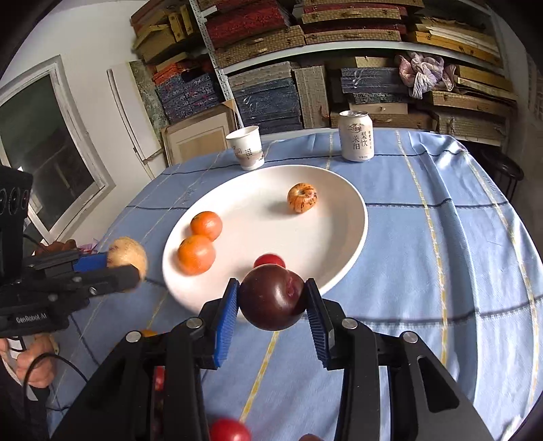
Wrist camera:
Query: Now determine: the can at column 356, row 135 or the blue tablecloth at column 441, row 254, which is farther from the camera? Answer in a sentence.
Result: Comparing the can at column 356, row 135 with the blue tablecloth at column 441, row 254, the object at greater depth is the can.
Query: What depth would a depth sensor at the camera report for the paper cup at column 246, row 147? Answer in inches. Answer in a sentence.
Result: From where the picture was taken, the paper cup at column 246, row 147 is about 15.8 in away.
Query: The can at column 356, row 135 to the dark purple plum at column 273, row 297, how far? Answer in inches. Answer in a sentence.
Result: The distance of the can at column 356, row 135 from the dark purple plum at column 273, row 297 is about 12.8 in.
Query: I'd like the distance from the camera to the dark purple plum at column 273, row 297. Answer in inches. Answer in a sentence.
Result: In camera coordinates, the dark purple plum at column 273, row 297 has a depth of 4.0 in.
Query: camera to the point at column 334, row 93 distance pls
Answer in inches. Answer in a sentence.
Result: The estimated depth of the point at column 334, row 93 from the camera is 39.8 in.
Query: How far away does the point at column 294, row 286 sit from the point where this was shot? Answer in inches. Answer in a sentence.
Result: Relative to the camera, the point at column 294, row 286 sits at a depth of 4.3 in.
